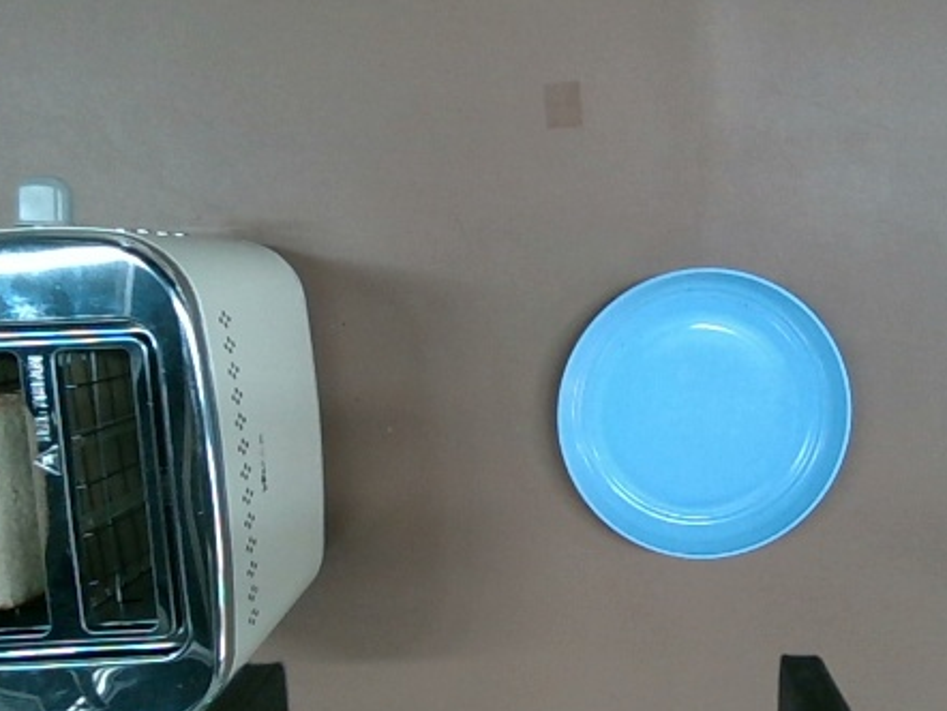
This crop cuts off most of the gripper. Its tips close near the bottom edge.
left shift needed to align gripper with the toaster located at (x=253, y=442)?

yes

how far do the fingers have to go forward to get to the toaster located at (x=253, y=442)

roughly 27.3 centimetres

